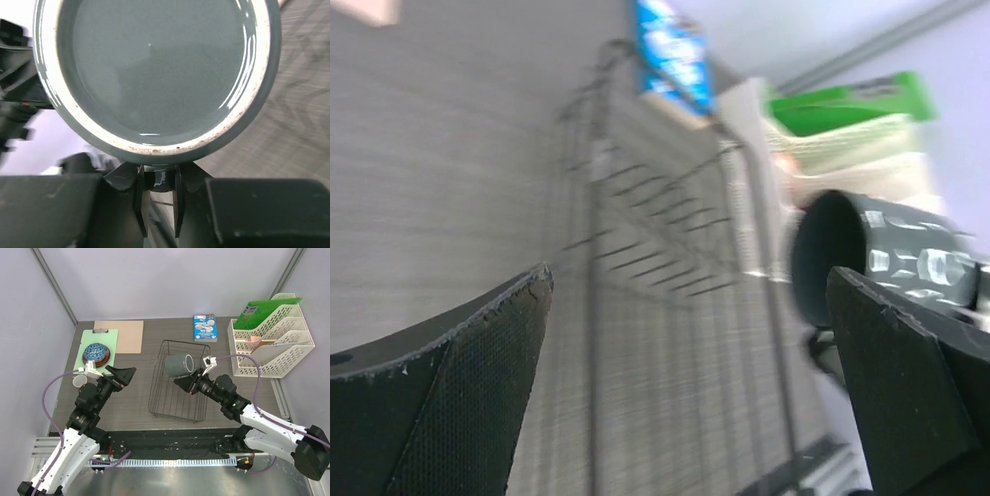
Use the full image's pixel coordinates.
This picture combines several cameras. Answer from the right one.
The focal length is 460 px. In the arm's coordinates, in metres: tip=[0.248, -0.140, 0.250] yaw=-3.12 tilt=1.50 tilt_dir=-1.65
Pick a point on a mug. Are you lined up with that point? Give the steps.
Mug: pixel (878, 257)
Where the gripper would land if it went straight down: (379, 381)
Error right in the picture ≈ 0.138 m
Error up in the picture ≈ 0.057 m
Picture right, in the arm's axes = (cos(yaw), sin(yaw)) = (cos(-3.12), sin(-3.12)) = (-1.000, -0.022)
Picture up, in the arm's axes = (-sin(yaw), cos(yaw)) = (0.022, -1.000)
Move = error right × picture right + error up × picture up = 0.138 × (-1.000, -0.022) + 0.057 × (0.022, -1.000) = (-0.137, -0.060) m
New position = tip + move = (0.248, -0.140) + (-0.137, -0.060) = (0.111, -0.200) m
Length of the move = √((-0.137)² + (-0.060)²) = 0.150 m
Lined up (within 0.02 m)? 0.150 ≥ 0.02, so no
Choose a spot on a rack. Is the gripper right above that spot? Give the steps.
Rack: pixel (668, 286)
Where the gripper would land if it went straight down: (379, 381)
Error right in the picture ≈ 0.257 m
Error up in the picture ≈ 0.154 m
Picture right, in the arm's axes = (cos(yaw), sin(yaw)) = (cos(-3.12), sin(-3.12)) = (-1.000, -0.022)
Picture up, in the arm's axes = (-sin(yaw), cos(yaw)) = (0.022, -1.000)
Move = error right × picture right + error up × picture up = 0.257 × (-1.000, -0.022) + 0.154 × (0.022, -1.000) = (-0.254, -0.160) m
New position = tip + move = (0.248, -0.140) + (-0.254, -0.160) = (-0.006, -0.300) m
Length of the move = √((-0.254)² + (-0.160)²) = 0.300 m
Lined up (within 0.02 m)? 0.300 ≥ 0.02, so no
